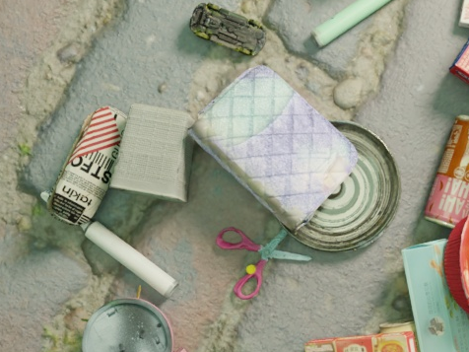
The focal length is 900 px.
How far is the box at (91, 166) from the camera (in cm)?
120.4
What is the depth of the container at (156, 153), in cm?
118.7
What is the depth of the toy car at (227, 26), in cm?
122.2
